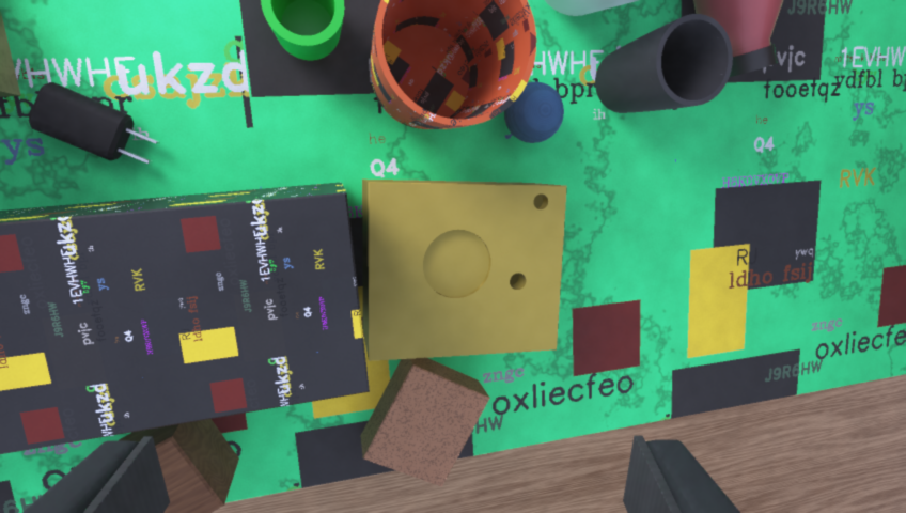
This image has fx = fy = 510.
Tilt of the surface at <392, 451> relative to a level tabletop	0°
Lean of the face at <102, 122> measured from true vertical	88°
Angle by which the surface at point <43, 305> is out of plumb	90°
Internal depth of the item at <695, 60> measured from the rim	7.3 centimeters
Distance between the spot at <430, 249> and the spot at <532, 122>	10.7 centimeters
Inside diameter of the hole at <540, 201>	1.0 centimeters
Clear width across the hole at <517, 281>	1.1 centimeters
